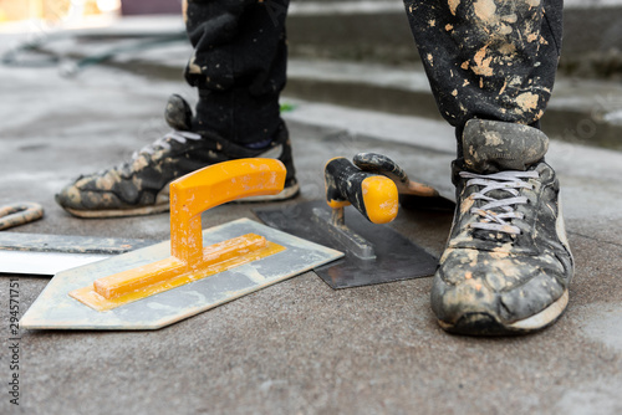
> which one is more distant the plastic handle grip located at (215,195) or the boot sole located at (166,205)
The boot sole.
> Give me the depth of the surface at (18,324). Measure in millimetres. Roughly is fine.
735 millimetres.
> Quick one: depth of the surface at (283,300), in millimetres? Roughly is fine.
772 millimetres.
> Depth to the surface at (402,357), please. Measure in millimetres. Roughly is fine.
683 millimetres.
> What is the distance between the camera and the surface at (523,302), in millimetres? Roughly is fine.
696 millimetres.
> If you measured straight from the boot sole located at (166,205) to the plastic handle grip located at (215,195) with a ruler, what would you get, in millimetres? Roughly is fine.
234 millimetres.
